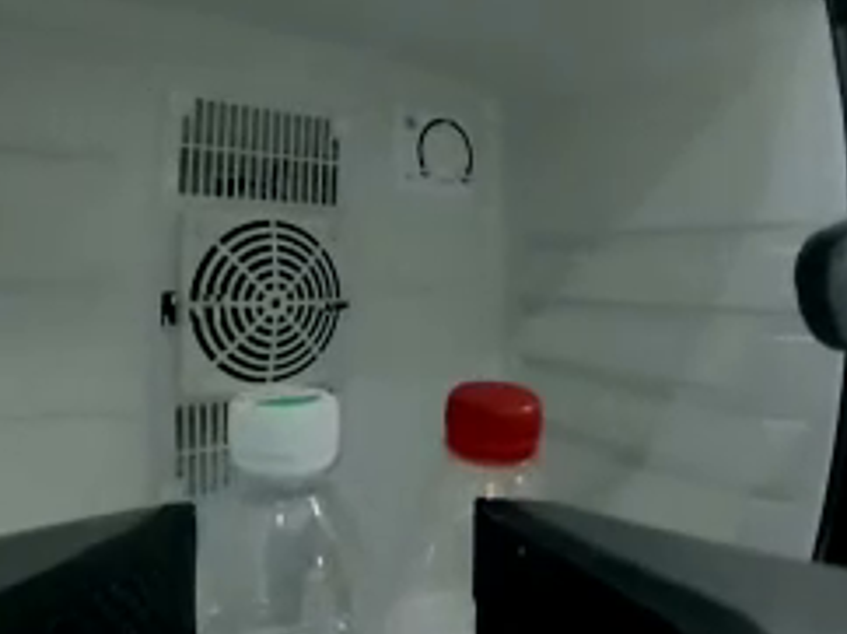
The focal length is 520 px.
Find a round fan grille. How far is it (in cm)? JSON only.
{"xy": [267, 285], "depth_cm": 25.4}
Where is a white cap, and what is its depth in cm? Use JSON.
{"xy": [281, 432], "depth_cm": 13.9}
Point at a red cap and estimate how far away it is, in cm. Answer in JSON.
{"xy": [491, 422], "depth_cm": 15.8}
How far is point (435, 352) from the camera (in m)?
0.325
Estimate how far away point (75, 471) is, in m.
0.212
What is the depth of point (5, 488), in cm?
19.5
